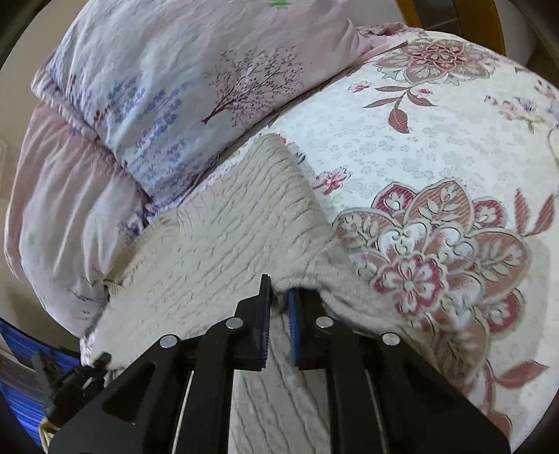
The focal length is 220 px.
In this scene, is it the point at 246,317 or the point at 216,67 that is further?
the point at 216,67

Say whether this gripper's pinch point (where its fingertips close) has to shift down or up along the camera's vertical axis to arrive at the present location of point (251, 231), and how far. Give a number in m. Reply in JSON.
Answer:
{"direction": "up", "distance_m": 0.033}

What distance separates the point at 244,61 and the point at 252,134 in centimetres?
10.2

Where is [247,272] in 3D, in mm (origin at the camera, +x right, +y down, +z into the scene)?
(-21, 31, 144)

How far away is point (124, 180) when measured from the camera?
26.4 centimetres

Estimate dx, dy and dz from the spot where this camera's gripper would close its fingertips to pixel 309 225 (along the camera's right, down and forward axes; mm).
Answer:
(16, -38, -11)

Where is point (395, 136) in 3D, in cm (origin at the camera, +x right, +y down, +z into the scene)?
(9.3, -7.2, 14.2)

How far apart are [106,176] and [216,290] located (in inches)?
10.38

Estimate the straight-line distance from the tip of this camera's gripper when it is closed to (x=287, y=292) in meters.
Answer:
0.028

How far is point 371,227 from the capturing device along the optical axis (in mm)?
123

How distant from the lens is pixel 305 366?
2.49 inches

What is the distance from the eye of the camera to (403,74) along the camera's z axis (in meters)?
0.170

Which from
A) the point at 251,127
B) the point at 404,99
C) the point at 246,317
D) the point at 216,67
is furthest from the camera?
the point at 251,127

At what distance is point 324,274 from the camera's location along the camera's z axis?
0.095m

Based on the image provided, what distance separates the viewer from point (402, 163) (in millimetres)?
128

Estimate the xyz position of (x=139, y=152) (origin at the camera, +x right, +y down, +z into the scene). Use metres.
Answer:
(-0.185, -0.100, 0.230)

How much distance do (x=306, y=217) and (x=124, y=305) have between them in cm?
30.3

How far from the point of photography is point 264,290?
0.102 metres

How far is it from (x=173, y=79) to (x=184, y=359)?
0.855 feet

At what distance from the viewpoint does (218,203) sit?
0.202 m

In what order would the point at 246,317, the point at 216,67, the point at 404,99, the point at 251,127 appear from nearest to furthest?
the point at 246,317, the point at 404,99, the point at 216,67, the point at 251,127

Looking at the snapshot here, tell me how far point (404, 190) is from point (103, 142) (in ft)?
1.232

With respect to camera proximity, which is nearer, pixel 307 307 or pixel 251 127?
pixel 307 307

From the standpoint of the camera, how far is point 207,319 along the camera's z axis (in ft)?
0.475

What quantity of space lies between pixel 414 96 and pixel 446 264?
0.545ft

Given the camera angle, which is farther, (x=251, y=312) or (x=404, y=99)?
(x=404, y=99)

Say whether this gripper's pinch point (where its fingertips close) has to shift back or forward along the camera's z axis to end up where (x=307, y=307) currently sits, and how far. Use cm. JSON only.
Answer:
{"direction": "back", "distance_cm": 4.3}
